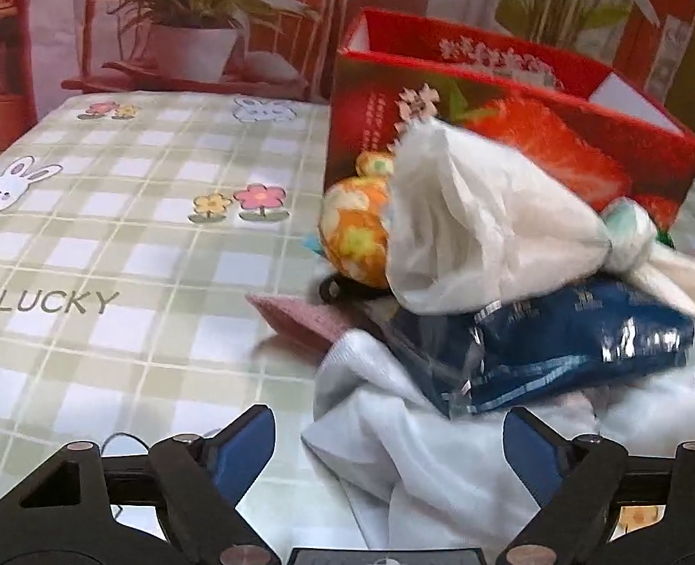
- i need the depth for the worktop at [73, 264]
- 303 mm.
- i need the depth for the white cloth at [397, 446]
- 176 mm.
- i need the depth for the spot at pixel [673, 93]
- 588 mm.
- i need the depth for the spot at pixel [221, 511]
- 71 mm.
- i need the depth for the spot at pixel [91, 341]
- 257 mm.
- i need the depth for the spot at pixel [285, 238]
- 352 mm.
